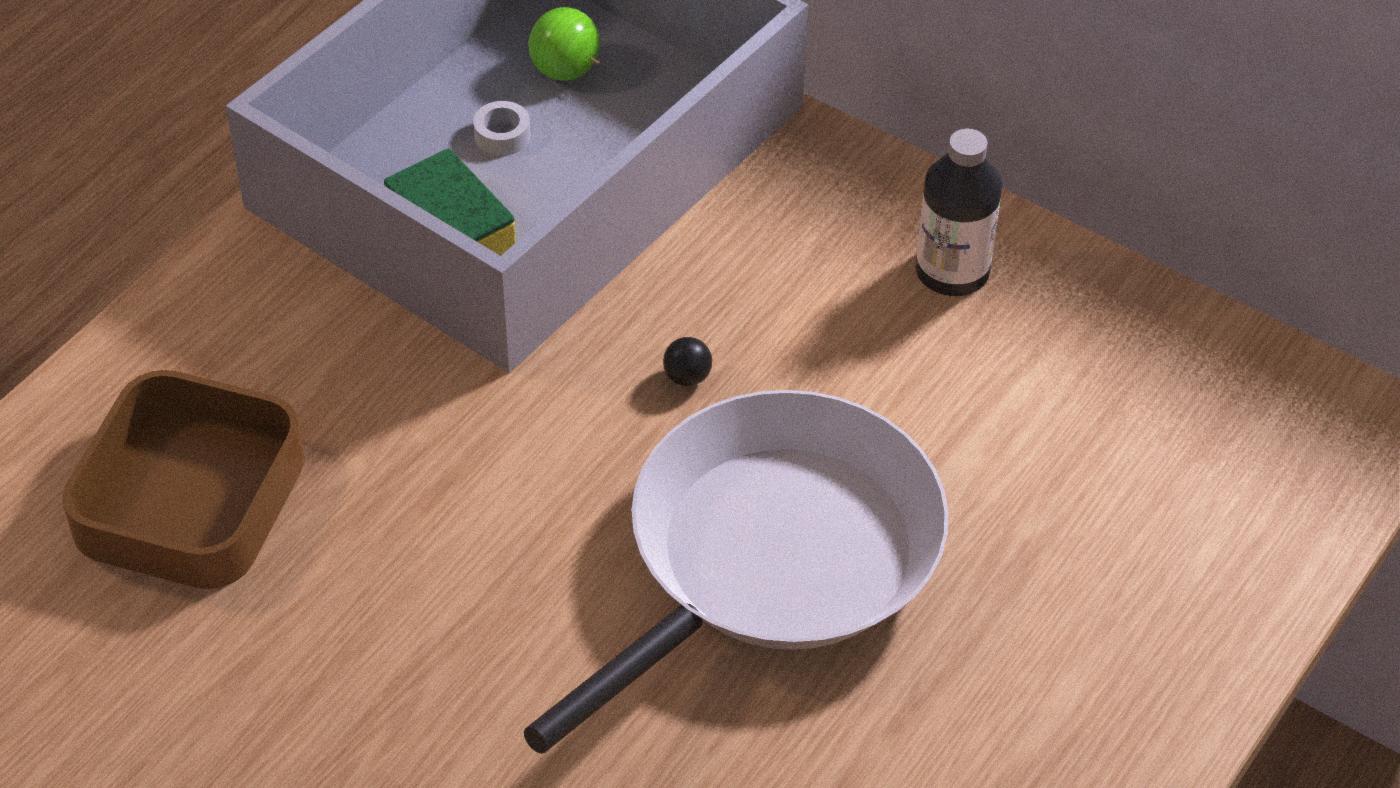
> Distance of the bottle at <959, 217> from the lens?
(a) 3.42 m
(b) 2.11 m
(b) 2.11 m
> how far is it the tray at <184, 479> to the pan at <773, 532>
(a) 1.72 m
(b) 0.46 m
(c) 0.89 m
(b) 0.46 m
> What's the depth of the ball at <687, 361> in this frame?
(a) 3.64 m
(b) 6.38 m
(c) 2.08 m
(c) 2.08 m
> the depth at the tray at <184, 479>?
(a) 2.04 m
(b) 1.31 m
(a) 2.04 m
> which one is more distant the point at <959, 768> or the point at <909, 1>
(a) the point at <959, 768>
(b) the point at <909, 1>
(b) the point at <909, 1>
> Identify the one closer to the camera: the point at <1017, 59> or the point at <429, 256>.
(a) the point at <429, 256>
(b) the point at <1017, 59>
(a) the point at <429, 256>
> What's the camera's distance to the pan at <773, 532>?
(a) 3.17 m
(b) 2.01 m
(b) 2.01 m
> I'd like to know which is nearer the camera: the point at <330, 551> or the point at <62, 320>.
(a) the point at <62, 320>
(b) the point at <330, 551>
(b) the point at <330, 551>
